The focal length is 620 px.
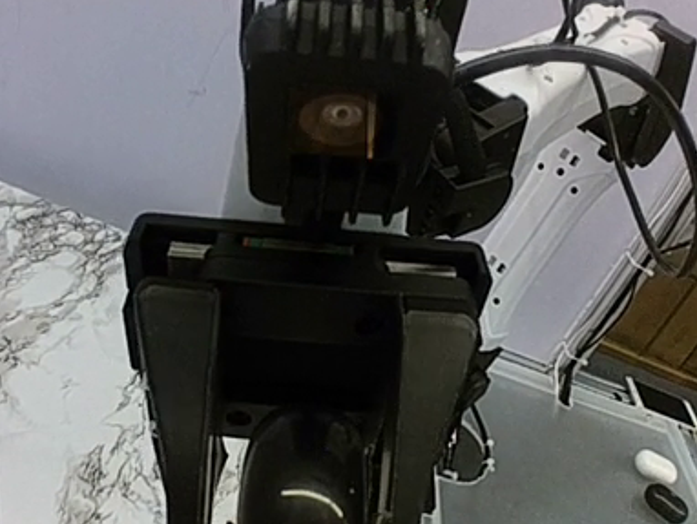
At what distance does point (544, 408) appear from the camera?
2.438ft

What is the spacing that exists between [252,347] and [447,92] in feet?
0.321

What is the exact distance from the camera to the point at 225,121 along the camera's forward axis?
0.676 meters

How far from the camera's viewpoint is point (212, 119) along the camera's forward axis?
2.214 ft

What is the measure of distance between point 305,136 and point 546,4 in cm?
57.6

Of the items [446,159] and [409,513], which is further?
[446,159]

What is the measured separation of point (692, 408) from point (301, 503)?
1.020 meters

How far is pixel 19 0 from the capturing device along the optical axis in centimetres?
60.8

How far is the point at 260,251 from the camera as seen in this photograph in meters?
0.164

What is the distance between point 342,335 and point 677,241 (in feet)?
2.211

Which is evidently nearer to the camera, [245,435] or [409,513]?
[409,513]

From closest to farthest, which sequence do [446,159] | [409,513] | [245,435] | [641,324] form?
[409,513]
[245,435]
[446,159]
[641,324]

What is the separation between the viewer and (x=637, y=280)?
72.0 centimetres

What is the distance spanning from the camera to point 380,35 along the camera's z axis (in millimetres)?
100

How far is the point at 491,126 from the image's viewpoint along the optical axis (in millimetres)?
282

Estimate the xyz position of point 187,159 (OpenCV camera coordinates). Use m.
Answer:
(-0.189, -0.120, 0.700)

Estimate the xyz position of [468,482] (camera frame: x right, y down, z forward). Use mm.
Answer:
(121, 220, 583)
